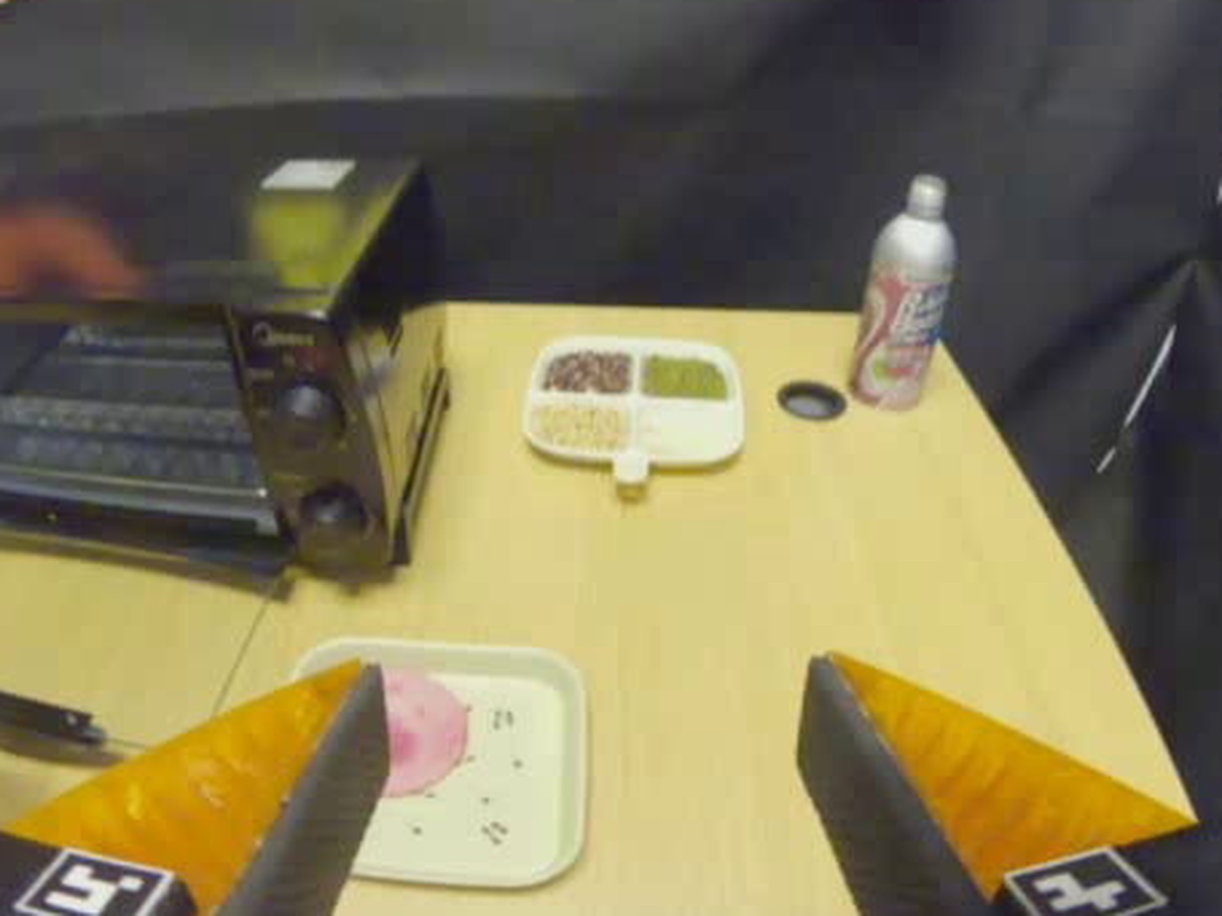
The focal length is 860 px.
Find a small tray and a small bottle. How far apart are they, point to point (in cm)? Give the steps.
Small tray: at (664, 428), depth: about 59.3 cm
Small bottle: at (914, 248), depth: about 57.3 cm
Offset in the image plane: about 22.8 cm
Depth offset = 59.3 - 57.3 = 2.0 cm
Straight-line distance = sqrt(offset in the image plane^2 + depth offset^2) = sqrt(22.8^2 + 2.0^2) = 22.9 cm
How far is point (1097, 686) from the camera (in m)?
0.376
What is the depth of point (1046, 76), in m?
0.725
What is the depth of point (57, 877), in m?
0.062
